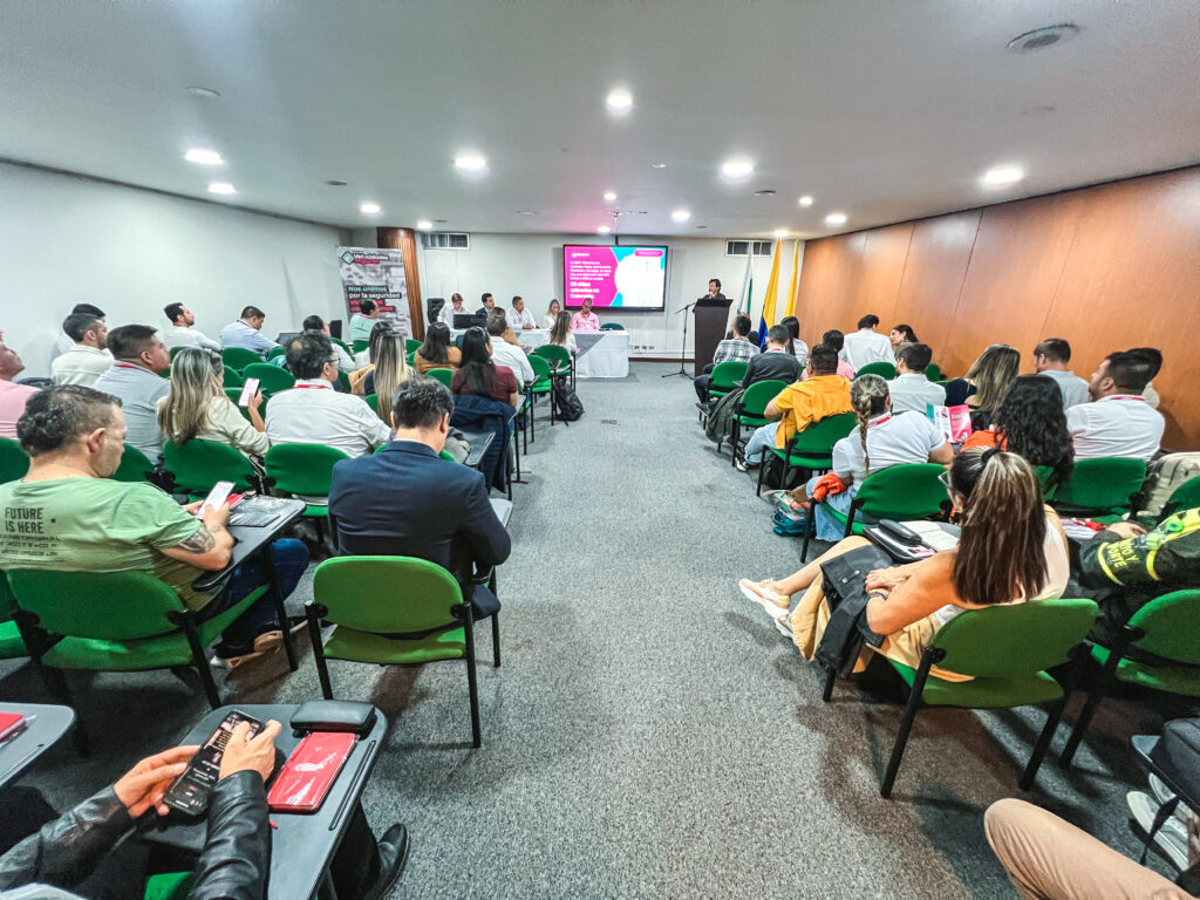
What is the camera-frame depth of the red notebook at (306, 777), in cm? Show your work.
Edges: (333, 731), (286, 812)
Physical size parallel to the image plane ≈ 18.8 cm
Apparent size = √((333 - 286)² + (812 - 731)²) = 94 px
Focal length ≈ 450 px
Distance = focal length × physical size / apparent size = 450 × 18.8 / 94 = 90.0 cm
